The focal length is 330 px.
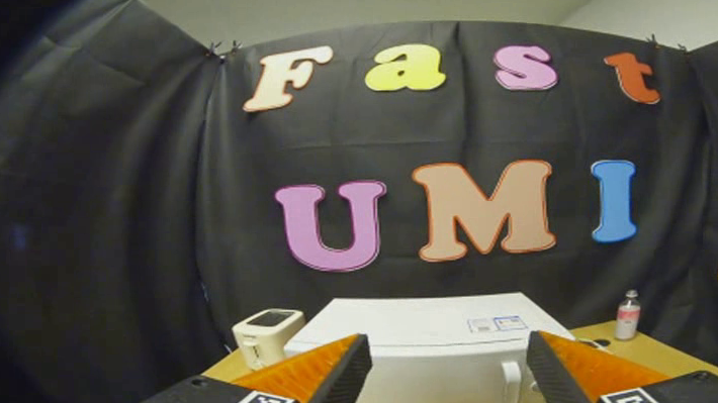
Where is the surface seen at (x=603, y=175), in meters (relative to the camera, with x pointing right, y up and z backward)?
(0.602, 0.086, -0.638)

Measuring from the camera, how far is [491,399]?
1.052ft

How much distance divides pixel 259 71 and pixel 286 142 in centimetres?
29.5

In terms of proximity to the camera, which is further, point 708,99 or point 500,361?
point 708,99

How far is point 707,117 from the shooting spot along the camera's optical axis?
0.51 meters

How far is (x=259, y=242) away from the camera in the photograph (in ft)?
2.76

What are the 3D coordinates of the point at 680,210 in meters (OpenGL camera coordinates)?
(0.828, -0.013, -0.533)

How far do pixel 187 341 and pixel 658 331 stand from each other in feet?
4.45

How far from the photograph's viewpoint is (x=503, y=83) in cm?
71.4

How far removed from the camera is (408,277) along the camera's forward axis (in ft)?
2.46

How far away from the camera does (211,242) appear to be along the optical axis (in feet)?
2.86

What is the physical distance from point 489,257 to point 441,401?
0.45m

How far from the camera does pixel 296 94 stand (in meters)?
0.84

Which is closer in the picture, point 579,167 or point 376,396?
point 376,396

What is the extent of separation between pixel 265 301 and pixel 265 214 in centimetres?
26.7

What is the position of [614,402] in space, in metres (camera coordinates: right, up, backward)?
(0.056, -0.056, -0.044)

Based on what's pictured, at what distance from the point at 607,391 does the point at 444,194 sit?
690mm

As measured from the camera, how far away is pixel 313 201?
80.5cm

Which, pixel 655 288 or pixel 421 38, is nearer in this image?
pixel 655 288

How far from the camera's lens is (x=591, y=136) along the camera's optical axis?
0.66 meters

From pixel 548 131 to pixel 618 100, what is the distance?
0.890 ft
